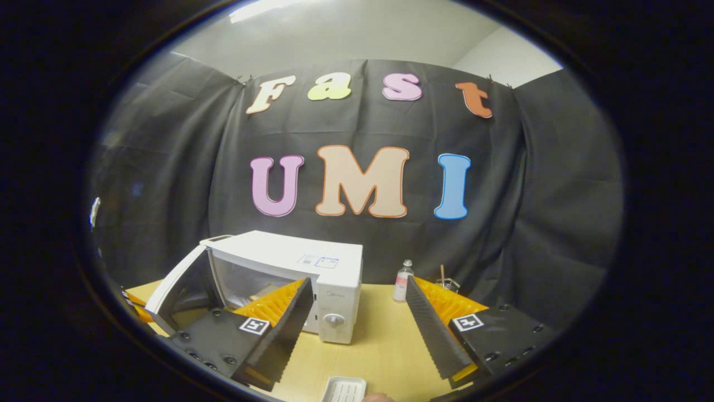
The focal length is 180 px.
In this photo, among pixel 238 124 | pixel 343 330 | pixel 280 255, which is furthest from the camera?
pixel 238 124

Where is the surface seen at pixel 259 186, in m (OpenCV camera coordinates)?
(-0.468, -0.103, 0.745)

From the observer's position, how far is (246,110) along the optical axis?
750 millimetres

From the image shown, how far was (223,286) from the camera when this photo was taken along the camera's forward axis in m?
0.364

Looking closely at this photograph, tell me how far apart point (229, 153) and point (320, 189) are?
620 mm

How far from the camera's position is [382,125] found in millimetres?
681

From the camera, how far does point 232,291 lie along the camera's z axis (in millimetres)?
395

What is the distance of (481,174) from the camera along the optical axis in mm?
640

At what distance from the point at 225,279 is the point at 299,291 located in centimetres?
48.4

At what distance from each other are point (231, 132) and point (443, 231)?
126.5 centimetres

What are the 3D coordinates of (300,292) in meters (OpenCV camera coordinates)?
(-0.043, 0.074, 0.113)

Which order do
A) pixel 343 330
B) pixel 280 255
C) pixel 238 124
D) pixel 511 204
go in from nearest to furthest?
pixel 343 330 → pixel 280 255 → pixel 511 204 → pixel 238 124

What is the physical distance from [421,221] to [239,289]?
0.743 m

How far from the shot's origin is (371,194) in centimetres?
69.6

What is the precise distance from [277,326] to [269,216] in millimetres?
779

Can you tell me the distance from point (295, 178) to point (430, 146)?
59.3 centimetres

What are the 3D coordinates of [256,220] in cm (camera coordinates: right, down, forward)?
(-49.4, 8.1, 75.6)

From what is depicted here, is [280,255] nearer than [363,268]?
Yes

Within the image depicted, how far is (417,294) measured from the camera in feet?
0.364

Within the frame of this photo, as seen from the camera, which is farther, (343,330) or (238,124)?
(238,124)

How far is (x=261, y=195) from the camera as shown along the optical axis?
0.747 metres

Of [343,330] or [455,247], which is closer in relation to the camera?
[343,330]

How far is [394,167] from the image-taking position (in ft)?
2.226
